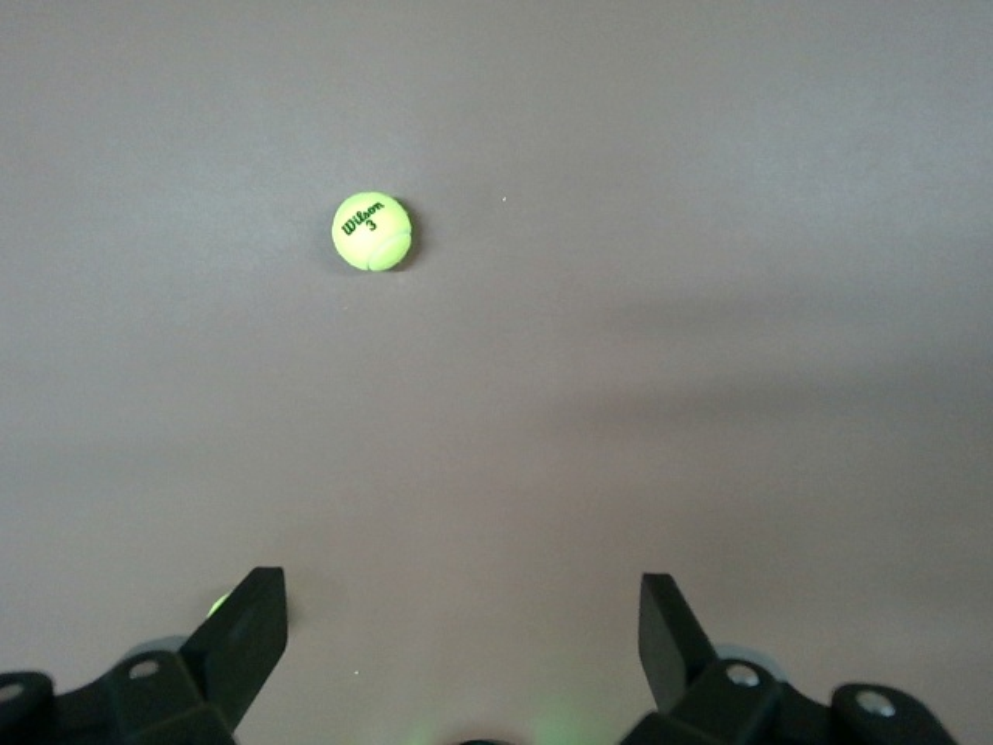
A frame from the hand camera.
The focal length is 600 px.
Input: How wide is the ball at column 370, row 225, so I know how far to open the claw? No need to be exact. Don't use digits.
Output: seven centimetres
